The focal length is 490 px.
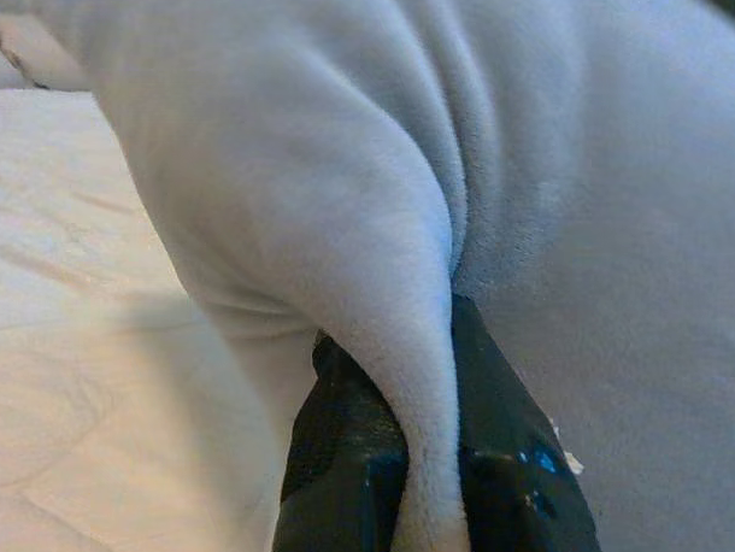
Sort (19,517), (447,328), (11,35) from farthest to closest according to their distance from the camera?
(11,35) > (19,517) > (447,328)

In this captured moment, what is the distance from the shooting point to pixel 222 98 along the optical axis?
8.5 centimetres

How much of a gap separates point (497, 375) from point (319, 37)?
0.06 m

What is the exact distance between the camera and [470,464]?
0.185ft

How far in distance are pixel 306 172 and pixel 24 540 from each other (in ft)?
0.94

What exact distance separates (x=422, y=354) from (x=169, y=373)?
13.38 inches

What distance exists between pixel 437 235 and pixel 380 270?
13mm

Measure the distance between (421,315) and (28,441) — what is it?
0.33m

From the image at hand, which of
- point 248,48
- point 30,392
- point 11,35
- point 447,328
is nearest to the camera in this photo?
point 447,328

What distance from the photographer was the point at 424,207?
7.3 centimetres

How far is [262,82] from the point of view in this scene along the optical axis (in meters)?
0.08

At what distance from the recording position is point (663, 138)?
0.325 ft

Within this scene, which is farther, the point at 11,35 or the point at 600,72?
the point at 11,35

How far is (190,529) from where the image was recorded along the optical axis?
0.882 feet

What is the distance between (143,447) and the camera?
0.31 m

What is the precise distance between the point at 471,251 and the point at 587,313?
25 mm

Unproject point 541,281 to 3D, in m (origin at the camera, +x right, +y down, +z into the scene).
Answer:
(0.033, 0.001, 0.095)

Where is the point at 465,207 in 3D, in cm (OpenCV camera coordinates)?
(1.8, -1.2, 8.9)

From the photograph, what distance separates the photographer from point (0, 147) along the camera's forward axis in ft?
2.06

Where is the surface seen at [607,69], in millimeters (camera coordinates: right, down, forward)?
(49, -42, 101)

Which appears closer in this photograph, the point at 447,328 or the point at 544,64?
the point at 447,328

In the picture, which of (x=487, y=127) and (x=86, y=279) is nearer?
(x=487, y=127)

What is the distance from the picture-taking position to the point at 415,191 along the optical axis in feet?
0.24
